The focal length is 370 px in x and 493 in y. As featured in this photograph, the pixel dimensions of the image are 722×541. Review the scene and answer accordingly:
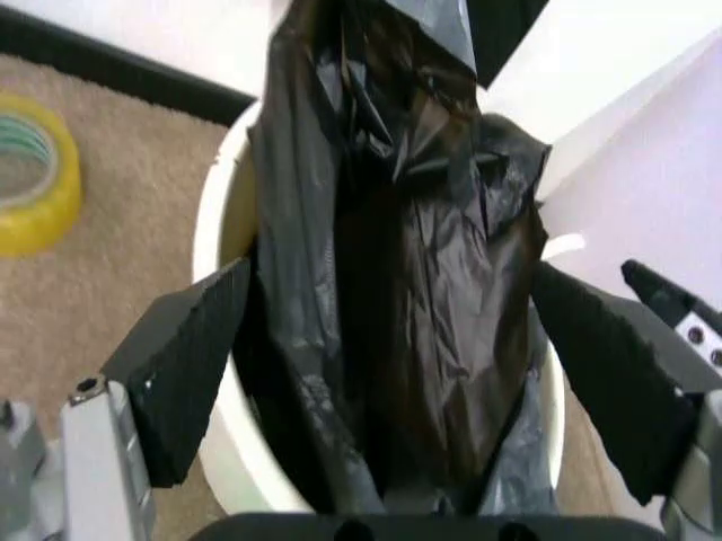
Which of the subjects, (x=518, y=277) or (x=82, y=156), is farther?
(x=82, y=156)

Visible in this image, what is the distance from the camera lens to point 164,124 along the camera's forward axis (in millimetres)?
493

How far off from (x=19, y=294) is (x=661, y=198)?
887mm

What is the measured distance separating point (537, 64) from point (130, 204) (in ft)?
1.857

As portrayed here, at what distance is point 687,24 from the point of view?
503mm

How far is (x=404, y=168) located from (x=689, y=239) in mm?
570

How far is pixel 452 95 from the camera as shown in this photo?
0.861 ft

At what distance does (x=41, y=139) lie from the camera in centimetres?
38.4

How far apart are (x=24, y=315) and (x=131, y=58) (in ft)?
0.842

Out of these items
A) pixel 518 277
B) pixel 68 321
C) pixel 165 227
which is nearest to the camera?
pixel 518 277

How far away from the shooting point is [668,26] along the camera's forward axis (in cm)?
50.3

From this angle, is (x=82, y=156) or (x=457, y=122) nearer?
(x=457, y=122)

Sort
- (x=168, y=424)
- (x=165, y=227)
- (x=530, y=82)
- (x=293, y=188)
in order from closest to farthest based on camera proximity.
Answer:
(x=168, y=424) < (x=293, y=188) < (x=165, y=227) < (x=530, y=82)

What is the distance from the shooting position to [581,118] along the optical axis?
24.06 inches

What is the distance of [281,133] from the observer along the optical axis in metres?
0.207

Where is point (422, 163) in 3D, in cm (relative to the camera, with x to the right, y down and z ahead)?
(4.6, -6.1, 27.3)

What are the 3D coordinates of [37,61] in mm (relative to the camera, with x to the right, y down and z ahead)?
(-391, -191, 436)

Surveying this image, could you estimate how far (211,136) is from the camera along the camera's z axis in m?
0.522

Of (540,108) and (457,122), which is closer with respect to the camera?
(457,122)

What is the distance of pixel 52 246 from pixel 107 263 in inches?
2.03

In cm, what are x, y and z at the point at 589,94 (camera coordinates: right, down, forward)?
(36.0, -21.1, 57.5)

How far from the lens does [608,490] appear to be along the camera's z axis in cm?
59.3

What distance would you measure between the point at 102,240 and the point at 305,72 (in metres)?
0.324
